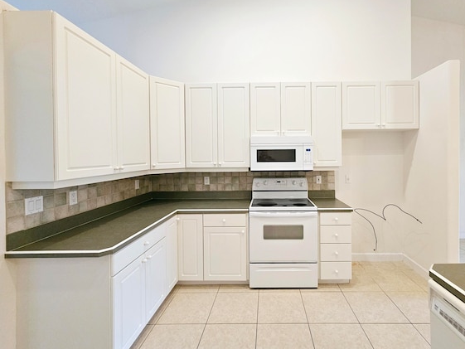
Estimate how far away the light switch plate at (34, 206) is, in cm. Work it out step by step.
Endpoints: (33, 196), (33, 214)
Real size ≈ 12.2 cm
Size in pixels = 214 − 196 = 18 px
Focal length ≈ 240 px
Depth = focal length × real size / size in pixels = 240 × 12.2 / 18 = 162.7 cm
